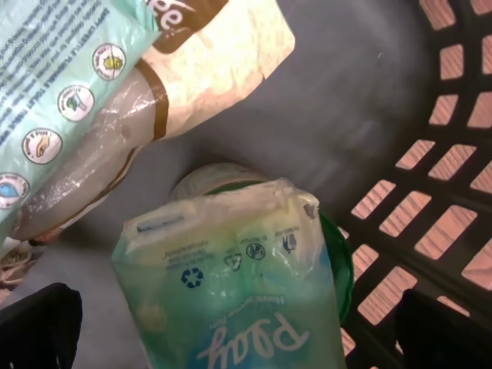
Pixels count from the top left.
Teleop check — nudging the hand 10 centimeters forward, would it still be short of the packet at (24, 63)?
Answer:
Nope.
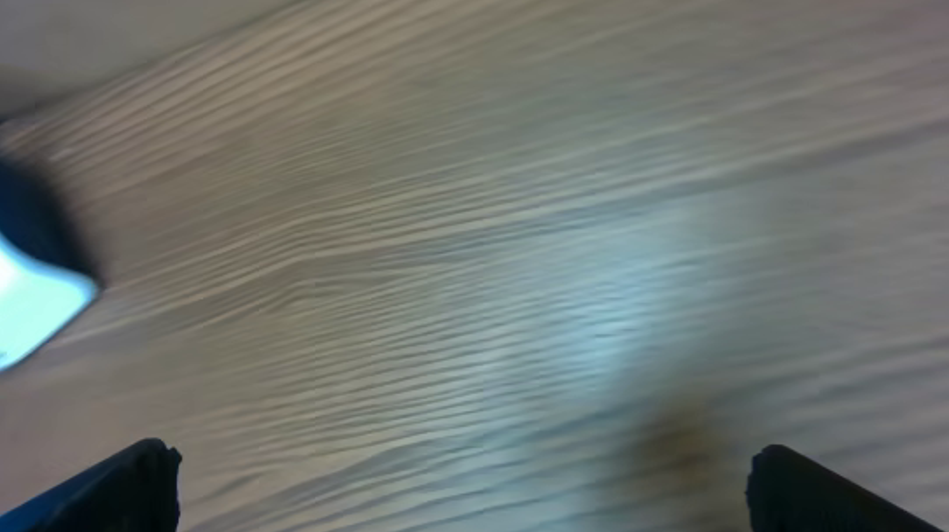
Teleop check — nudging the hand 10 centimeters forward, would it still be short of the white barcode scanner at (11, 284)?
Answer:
Yep.
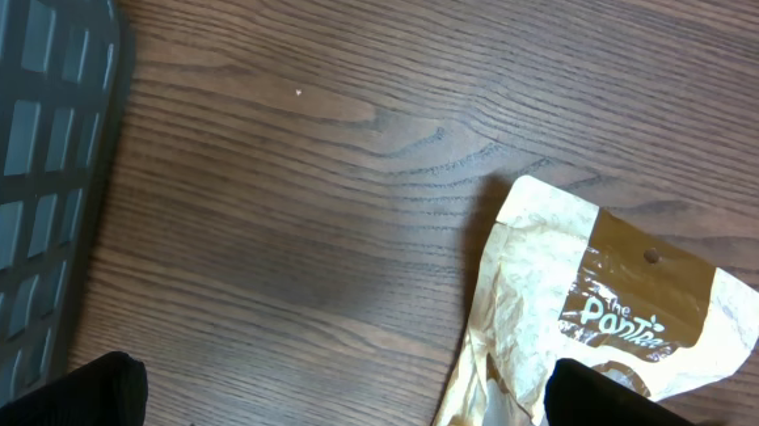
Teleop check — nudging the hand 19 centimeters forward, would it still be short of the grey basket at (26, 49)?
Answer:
Nope.
